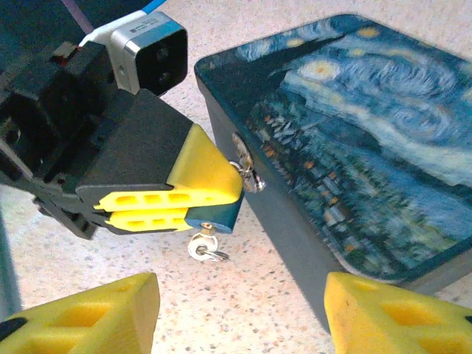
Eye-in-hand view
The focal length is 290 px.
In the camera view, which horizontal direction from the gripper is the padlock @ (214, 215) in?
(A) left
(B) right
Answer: A
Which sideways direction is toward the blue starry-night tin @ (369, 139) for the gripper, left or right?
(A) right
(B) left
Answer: A
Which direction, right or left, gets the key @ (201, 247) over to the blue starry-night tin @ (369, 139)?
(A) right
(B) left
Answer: A
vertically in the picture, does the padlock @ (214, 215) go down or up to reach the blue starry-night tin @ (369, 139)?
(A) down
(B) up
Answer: B
